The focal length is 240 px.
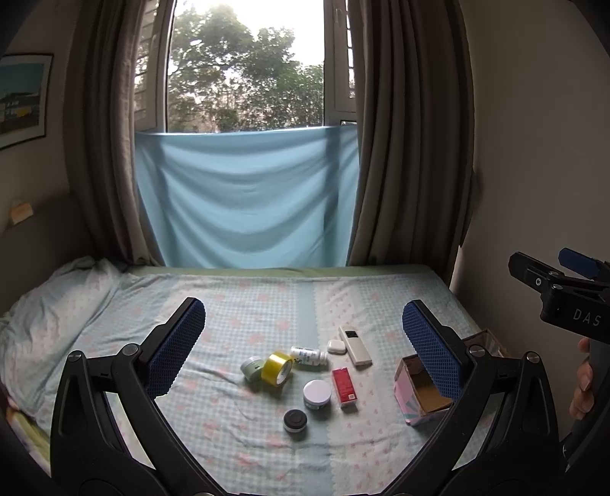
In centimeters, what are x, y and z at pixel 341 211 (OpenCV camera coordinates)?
(18.8, -11.3, 120.4)

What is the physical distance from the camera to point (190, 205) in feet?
3.796

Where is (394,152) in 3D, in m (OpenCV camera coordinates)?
(0.362, -0.332, 0.874)

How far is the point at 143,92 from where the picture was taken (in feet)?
2.913

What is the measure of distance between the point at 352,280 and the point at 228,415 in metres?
0.704

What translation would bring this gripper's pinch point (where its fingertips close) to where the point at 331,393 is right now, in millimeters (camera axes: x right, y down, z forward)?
(63, 351, 341)

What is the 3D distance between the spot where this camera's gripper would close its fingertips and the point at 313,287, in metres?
0.819

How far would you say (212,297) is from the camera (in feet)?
2.808

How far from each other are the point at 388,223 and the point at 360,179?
0.237 m

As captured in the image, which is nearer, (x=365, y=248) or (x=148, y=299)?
(x=148, y=299)

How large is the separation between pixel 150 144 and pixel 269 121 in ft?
2.191

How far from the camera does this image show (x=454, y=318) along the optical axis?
2.310ft

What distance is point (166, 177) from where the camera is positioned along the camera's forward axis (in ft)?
3.577

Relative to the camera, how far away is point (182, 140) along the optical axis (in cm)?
102.4

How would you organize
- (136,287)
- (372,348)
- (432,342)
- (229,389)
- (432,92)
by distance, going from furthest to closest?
(136,287) > (432,92) > (372,348) > (229,389) > (432,342)

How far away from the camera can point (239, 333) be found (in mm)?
703

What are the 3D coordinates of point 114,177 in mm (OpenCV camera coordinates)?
(-913, -270, 827)

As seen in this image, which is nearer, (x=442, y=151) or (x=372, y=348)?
(x=372, y=348)

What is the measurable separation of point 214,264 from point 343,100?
3.681 ft

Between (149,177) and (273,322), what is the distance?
1030 millimetres

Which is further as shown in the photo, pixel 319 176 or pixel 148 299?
pixel 319 176

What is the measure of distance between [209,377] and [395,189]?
980 mm

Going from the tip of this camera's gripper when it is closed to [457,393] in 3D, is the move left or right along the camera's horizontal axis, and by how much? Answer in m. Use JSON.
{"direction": "right", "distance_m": 0.057}

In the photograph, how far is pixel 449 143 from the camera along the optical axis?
2.786 ft

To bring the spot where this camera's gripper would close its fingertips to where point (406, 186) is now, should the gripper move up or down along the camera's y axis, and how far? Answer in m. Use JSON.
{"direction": "up", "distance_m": 0.245}

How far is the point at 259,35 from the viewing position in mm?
866

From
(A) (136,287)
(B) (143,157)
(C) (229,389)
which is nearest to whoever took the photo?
(C) (229,389)
